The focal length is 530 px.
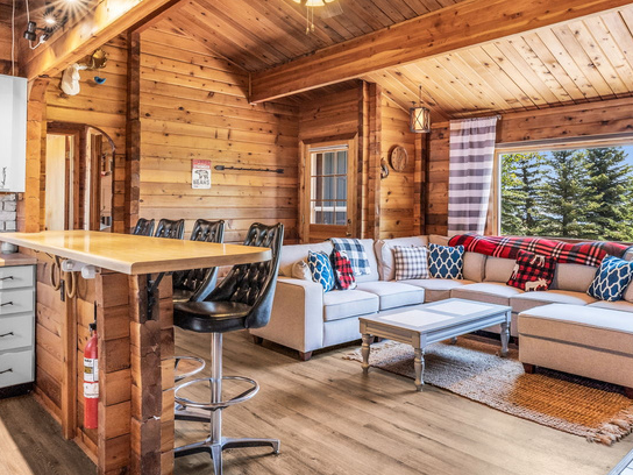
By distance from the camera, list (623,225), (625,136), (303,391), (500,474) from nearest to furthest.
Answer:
(500,474) → (303,391) → (625,136) → (623,225)

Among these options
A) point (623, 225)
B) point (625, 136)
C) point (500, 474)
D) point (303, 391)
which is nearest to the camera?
point (500, 474)

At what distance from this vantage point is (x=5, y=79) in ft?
12.4

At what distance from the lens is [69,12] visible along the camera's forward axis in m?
3.41

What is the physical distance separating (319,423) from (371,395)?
1.72 ft

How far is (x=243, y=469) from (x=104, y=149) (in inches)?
180

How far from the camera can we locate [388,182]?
6280mm

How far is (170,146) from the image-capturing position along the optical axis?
6.07m

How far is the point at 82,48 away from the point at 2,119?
87 cm

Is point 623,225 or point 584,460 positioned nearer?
point 584,460

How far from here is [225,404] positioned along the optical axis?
2.48 m

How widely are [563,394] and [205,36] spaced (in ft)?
17.2

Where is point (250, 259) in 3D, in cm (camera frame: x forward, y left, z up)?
(213, 25, -8)

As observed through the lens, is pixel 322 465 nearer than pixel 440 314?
Yes

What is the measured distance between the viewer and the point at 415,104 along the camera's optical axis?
20.5ft

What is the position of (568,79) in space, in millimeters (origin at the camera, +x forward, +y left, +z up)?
(4799, -2425, 1516)

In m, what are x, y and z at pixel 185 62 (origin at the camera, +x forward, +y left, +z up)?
(6.16, 1.50, 2.05)

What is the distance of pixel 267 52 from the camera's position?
6.10 meters

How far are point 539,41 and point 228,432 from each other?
3.94 m

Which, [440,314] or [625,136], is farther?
[625,136]

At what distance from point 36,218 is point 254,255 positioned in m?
2.86

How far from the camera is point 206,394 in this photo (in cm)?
350

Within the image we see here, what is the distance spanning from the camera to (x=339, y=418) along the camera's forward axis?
3049 millimetres
